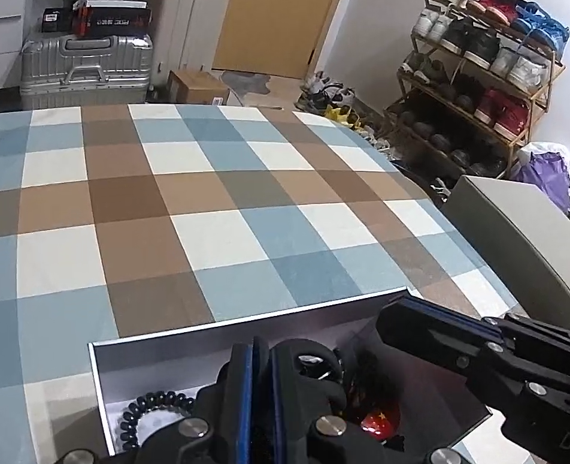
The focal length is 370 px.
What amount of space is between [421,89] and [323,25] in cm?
104.5

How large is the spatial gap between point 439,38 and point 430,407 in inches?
61.09

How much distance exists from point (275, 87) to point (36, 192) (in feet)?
6.620

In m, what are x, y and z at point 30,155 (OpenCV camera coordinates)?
(-0.254, -0.084, 0.302)

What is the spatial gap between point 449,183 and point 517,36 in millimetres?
709

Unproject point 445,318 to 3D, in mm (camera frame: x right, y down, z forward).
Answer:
(65, 33, 134)

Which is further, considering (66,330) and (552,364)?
(66,330)

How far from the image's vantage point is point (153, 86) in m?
1.408

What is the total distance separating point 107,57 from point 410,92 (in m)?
1.362

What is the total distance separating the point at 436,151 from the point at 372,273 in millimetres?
1326

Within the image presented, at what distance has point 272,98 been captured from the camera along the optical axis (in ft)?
6.259

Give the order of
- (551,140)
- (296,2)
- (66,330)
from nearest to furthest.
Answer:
(66,330) → (551,140) → (296,2)

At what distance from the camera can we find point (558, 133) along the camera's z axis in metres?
1.183

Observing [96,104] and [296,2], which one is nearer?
[96,104]

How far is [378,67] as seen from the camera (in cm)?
200.0

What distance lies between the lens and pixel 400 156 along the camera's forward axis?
1.603 metres

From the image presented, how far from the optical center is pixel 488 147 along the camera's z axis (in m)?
1.354

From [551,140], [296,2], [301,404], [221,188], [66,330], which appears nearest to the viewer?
[301,404]

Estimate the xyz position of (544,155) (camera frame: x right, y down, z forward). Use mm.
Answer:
(1003, -317, 1146)

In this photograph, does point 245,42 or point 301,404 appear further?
point 245,42

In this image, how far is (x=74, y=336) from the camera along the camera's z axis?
0.620 ft

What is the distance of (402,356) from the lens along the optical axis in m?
0.206

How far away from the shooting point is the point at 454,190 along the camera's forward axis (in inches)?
19.62
